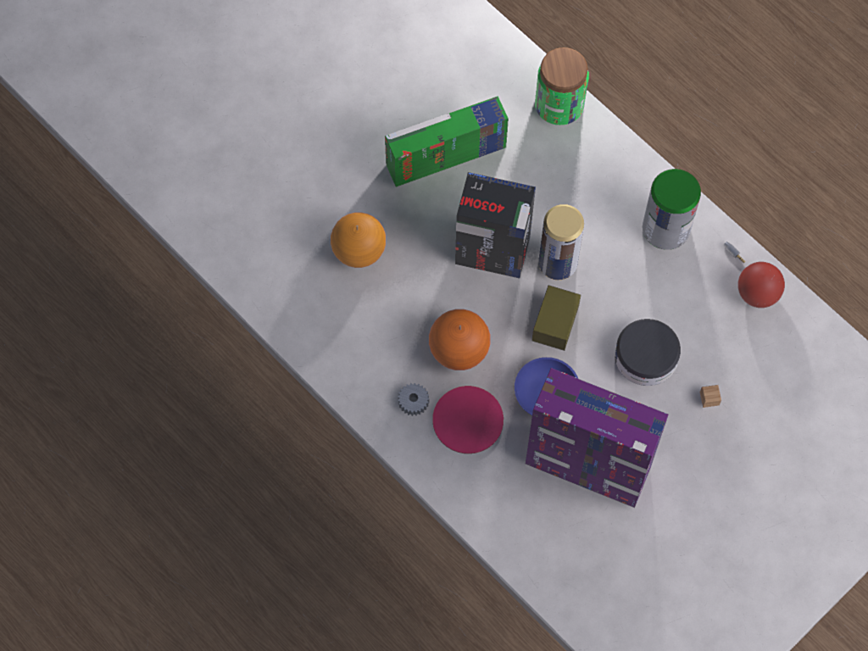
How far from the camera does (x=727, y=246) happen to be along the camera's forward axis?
2677 millimetres

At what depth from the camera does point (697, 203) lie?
8.467 ft

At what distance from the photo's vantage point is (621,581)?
2.511m

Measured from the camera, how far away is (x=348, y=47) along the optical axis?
280.4 cm

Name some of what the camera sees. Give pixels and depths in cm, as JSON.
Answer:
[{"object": "jar", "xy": [561, 86], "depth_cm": 265.9}, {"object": "cube", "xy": [710, 396], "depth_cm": 258.2}]

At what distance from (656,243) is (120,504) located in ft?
3.651

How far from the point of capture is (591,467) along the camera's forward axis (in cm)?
247.5

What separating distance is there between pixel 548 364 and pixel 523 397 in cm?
5.6

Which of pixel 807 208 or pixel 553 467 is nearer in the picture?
pixel 553 467

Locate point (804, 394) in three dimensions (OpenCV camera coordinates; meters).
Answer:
(0.491, 0.091, 2.607)

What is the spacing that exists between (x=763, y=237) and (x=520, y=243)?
1032 mm

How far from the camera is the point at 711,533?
253.5 centimetres

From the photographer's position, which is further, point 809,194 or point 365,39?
point 809,194

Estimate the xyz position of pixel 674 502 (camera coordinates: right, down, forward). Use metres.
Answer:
(0.311, 0.229, 2.551)

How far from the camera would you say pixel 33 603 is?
3.231 meters

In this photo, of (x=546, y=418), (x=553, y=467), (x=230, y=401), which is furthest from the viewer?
(x=230, y=401)

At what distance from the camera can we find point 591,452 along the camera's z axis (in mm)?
2424

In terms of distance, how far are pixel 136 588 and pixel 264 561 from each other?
0.215 metres
